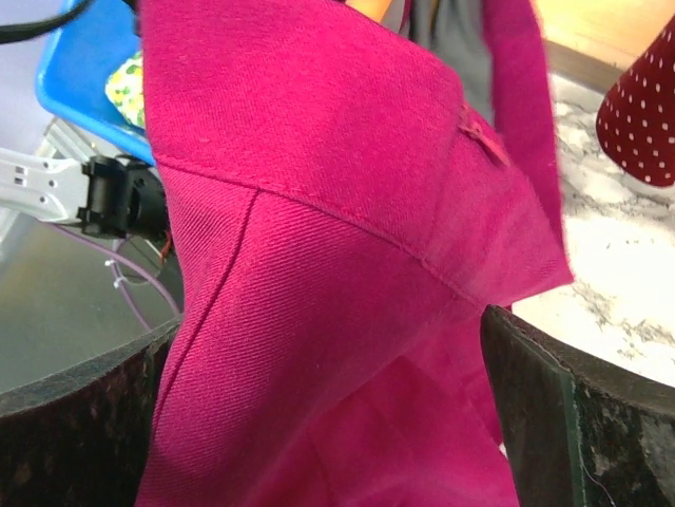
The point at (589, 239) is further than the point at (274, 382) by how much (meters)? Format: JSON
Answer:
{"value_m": 0.334}
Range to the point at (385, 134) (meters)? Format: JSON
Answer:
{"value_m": 0.099}
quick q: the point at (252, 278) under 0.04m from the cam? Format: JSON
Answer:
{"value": false}
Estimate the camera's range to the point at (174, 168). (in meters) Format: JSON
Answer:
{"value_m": 0.094}
